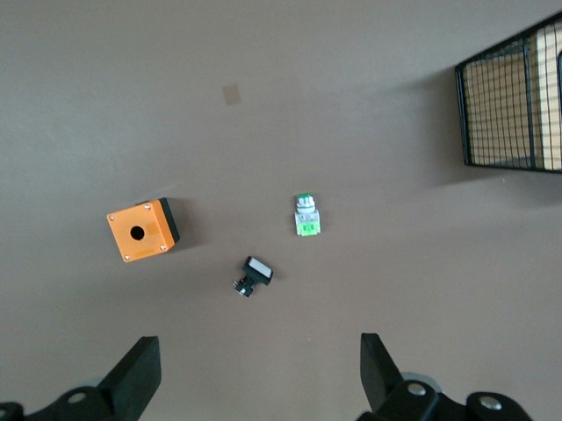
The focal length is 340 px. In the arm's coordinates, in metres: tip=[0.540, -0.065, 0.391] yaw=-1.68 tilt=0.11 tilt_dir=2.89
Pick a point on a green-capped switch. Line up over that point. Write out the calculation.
Green-capped switch: pixel (307, 217)
Spot straight below the gripper: (281, 203)
Gap right in the image ≈ 0.042 m
Gap up in the image ≈ -0.018 m
Image right, in the arm's axes = (cos(yaw), sin(yaw)) = (cos(-1.68), sin(-1.68)) = (-0.109, -0.994)
Image up, in the arm's axes = (-sin(yaw), cos(yaw)) = (0.994, -0.109)
Move = gap right × image right + gap up × image up = 0.042 × (-0.109, -0.994) + (-0.018) × (0.994, -0.109) = (-0.022, -0.040) m
New position = tip + move = (0.540, -0.065) + (-0.022, -0.040) = (0.518, -0.105) m
Length of the move = √((-0.022)² + (-0.040)²) = 0.046 m
Already lined up (within 0.02 m)? 0.046 ≥ 0.02, so no
